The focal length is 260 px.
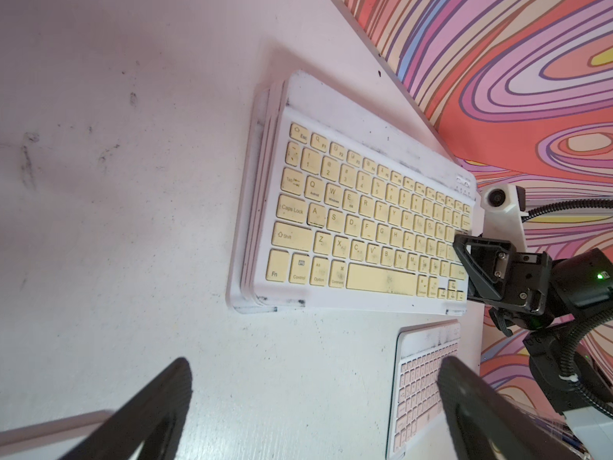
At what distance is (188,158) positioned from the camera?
15.5 centimetres

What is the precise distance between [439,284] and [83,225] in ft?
0.980

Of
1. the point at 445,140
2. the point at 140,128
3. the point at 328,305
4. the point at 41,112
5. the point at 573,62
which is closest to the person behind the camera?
the point at 41,112

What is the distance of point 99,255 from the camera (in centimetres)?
12.9

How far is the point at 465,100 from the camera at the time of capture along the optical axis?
37.5 cm

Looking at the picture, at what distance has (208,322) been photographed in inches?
6.52

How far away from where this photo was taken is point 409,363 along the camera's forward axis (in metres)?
0.354

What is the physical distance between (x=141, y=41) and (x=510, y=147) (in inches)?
22.34

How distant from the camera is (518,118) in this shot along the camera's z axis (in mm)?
390

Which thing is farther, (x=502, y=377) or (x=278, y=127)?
(x=502, y=377)

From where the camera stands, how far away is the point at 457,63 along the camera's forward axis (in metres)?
0.321

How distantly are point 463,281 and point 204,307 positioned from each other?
286mm

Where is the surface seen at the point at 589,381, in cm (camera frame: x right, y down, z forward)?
(32.3, 16.2, 28.6)

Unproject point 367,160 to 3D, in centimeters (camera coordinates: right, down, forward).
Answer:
(5.3, -5.6, 21.9)

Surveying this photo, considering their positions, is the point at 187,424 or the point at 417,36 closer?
the point at 187,424

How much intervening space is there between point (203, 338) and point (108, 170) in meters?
0.102

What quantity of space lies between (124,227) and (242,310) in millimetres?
82

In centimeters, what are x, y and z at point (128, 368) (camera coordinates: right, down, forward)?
(-9.2, 6.7, 13.8)

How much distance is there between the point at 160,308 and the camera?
0.147m

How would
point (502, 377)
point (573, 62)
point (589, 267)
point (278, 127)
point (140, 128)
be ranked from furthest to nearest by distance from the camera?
point (502, 377) > point (573, 62) > point (589, 267) > point (278, 127) > point (140, 128)

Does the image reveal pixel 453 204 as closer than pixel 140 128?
No

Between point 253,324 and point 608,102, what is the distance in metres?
0.516

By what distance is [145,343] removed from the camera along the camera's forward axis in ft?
0.469
